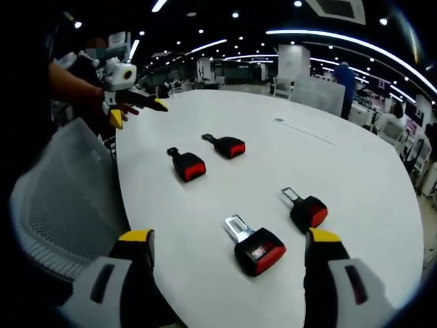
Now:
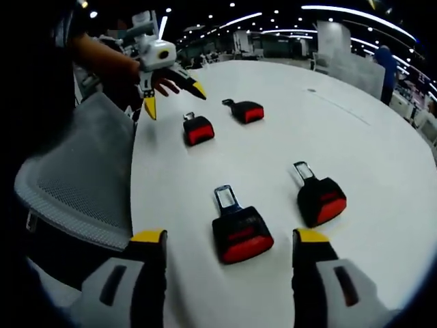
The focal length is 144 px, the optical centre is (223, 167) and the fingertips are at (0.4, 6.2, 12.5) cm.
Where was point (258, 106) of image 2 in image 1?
[240, 142]
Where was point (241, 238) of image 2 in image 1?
[265, 251]
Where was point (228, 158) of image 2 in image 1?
[224, 192]
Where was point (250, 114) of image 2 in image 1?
[234, 150]
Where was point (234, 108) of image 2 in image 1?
[216, 144]
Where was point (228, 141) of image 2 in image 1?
[218, 175]
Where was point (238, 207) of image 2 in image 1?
[251, 230]
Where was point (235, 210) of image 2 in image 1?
[249, 233]
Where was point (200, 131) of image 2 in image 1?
[194, 168]
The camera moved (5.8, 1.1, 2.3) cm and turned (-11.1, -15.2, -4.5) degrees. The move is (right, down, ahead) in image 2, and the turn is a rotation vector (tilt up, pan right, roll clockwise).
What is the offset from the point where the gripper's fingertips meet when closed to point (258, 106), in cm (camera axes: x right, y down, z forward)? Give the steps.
In image 1: (240, 142)
Lens distortion: too large to triangulate
Depth by eye ~ 26.2 cm
Right of the camera ~ 7.0 cm
Down from the camera ~ -12.0 cm
Offset = (right, down, depth) - fingertips = (7.0, -12.0, 26.2) - (0.4, 6.2, 12.5) = (6.6, -18.2, 13.7) cm
Between the fingers? no
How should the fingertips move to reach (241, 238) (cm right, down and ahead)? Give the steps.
In image 1: (265, 251)
Lens distortion: too large to triangulate
Depth by eye ~ 10.6 cm
Right of the camera ~ 1.5 cm
Down from the camera ~ 5.7 cm
Offset = (right, down, depth) - fingertips = (1.5, 5.7, 10.6) - (0.4, 6.2, 12.5) = (1.1, -0.5, -1.9) cm
Between the fingers? yes
